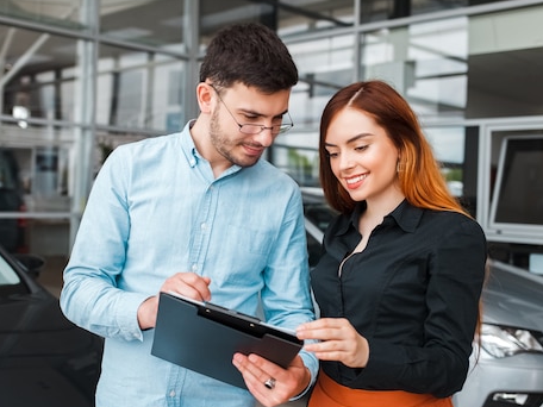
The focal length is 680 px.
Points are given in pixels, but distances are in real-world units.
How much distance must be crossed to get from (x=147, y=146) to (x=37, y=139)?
689 centimetres

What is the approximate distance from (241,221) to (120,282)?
307 millimetres

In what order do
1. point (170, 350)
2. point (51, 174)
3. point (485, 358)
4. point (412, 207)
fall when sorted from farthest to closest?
point (51, 174), point (485, 358), point (412, 207), point (170, 350)

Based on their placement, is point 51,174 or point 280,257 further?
point 51,174

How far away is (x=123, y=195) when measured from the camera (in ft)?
5.01

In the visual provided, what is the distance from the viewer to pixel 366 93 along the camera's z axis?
1.62 metres

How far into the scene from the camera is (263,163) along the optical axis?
5.45 feet

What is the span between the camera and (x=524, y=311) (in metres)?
3.74

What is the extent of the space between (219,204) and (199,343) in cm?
36

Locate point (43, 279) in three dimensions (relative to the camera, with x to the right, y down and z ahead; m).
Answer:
(-2.61, 0.87, 7.74)

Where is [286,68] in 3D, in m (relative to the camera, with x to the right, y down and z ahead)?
(0.03, -0.30, 1.49)

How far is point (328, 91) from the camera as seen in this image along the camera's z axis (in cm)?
803

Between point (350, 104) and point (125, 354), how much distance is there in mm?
775

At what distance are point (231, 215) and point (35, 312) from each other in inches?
57.3

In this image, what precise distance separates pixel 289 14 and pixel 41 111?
3.26 metres

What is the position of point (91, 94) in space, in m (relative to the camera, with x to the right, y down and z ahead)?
(-2.24, -1.36, 8.40)

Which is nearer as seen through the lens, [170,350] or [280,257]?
[170,350]

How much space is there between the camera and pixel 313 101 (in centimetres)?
808

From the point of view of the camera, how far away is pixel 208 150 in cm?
159

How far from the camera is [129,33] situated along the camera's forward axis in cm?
880

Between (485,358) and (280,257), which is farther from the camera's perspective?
(485,358)

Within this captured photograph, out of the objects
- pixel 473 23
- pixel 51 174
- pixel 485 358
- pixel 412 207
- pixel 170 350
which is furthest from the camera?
pixel 51 174

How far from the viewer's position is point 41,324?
256cm
